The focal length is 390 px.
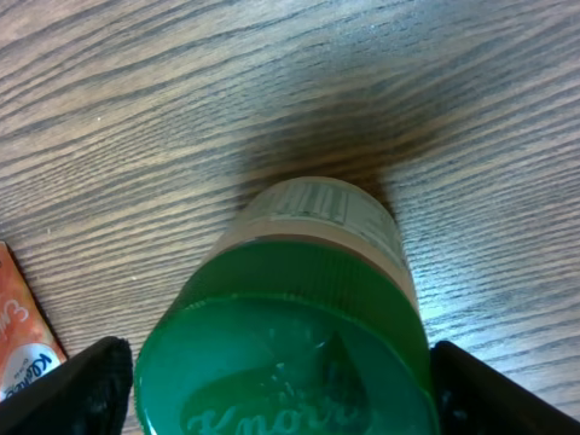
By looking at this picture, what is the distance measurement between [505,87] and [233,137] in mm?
94

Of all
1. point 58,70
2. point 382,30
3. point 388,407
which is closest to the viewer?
point 388,407

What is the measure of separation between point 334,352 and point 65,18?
0.153 meters

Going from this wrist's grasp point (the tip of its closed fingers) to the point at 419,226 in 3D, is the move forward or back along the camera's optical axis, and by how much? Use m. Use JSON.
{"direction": "forward", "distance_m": 0.054}

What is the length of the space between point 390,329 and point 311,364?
0.016 meters

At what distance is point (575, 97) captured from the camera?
0.126 meters

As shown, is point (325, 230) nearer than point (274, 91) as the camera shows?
Yes

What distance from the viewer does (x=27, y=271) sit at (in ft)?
0.622

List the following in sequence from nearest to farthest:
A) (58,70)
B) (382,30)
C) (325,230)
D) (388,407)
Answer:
(388,407)
(325,230)
(382,30)
(58,70)

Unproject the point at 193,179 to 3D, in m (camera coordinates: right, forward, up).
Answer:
(-0.039, 0.157, 0.015)

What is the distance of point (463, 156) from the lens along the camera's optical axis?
0.138 metres

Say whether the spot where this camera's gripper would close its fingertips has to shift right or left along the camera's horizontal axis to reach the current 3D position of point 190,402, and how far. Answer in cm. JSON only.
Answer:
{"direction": "left", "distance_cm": 1.7}

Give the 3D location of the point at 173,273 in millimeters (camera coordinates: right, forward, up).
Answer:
(-52, 175, -25)

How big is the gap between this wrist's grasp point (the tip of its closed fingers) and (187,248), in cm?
8.8

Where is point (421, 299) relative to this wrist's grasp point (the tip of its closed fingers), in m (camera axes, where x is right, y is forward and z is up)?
(0.055, 0.064, 0.002)

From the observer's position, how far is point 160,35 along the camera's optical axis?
0.459ft

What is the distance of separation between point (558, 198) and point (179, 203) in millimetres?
142

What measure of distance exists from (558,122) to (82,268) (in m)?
0.201

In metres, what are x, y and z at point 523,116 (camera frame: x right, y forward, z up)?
(0.077, 0.130, 0.033)

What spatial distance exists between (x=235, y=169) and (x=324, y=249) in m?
0.078

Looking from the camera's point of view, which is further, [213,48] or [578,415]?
[578,415]

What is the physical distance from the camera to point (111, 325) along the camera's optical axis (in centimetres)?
19.2

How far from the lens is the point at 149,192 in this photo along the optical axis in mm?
163

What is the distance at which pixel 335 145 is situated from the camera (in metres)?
0.144

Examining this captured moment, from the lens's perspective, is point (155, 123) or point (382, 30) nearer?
point (382, 30)

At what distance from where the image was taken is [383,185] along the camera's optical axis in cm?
14.6

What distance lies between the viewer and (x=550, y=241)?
5.61 inches
